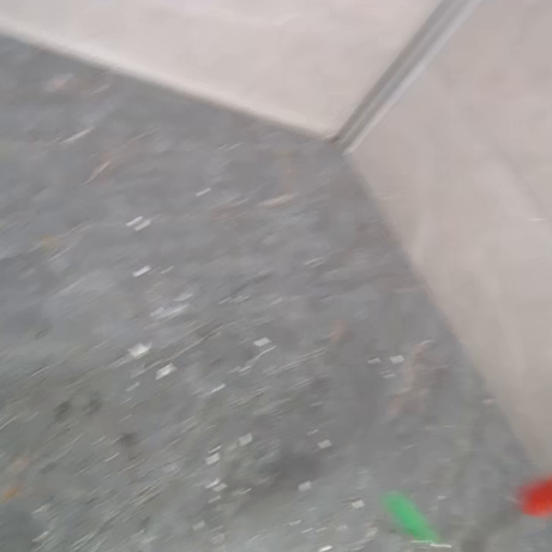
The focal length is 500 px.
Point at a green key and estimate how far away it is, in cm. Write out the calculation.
Pixel: (408, 516)
Edge pixels: (387, 494), (431, 545)
Apparent size = √((431 - 387)² + (545 - 494)²) = 67 px
Actual size ≈ 6.2 cm
Distance = focal length · actual size / apparent size = 500 · 6.2 / 67 = 46.3 cm
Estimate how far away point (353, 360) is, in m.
0.554
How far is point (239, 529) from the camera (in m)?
0.357
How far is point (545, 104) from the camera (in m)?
0.709
